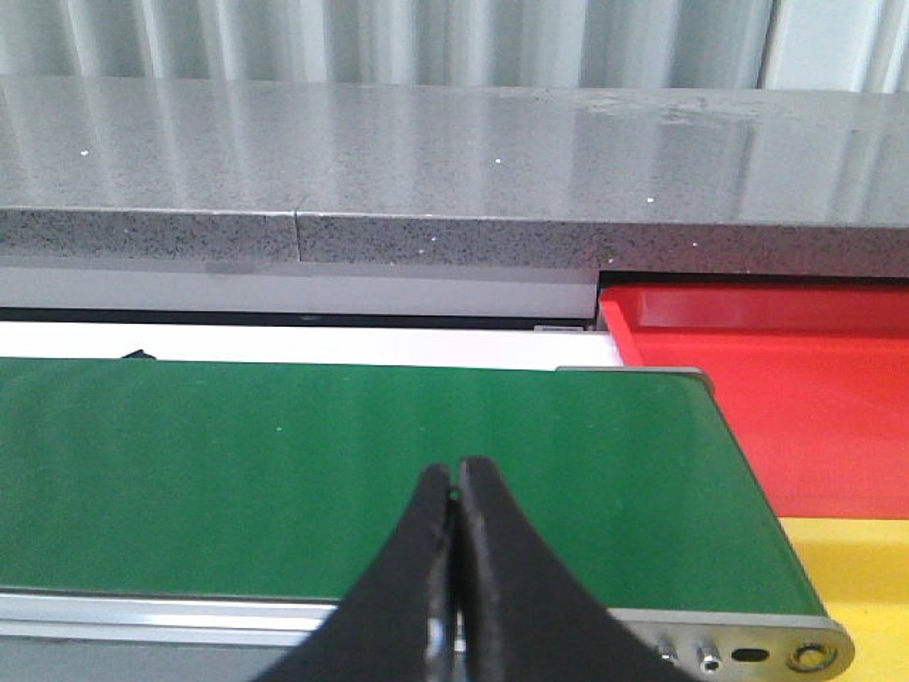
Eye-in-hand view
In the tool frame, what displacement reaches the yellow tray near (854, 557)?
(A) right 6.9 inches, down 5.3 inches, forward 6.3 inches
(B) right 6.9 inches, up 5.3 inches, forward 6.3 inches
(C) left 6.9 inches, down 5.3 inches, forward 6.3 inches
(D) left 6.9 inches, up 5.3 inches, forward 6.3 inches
A
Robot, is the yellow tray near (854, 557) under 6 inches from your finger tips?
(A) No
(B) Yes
A
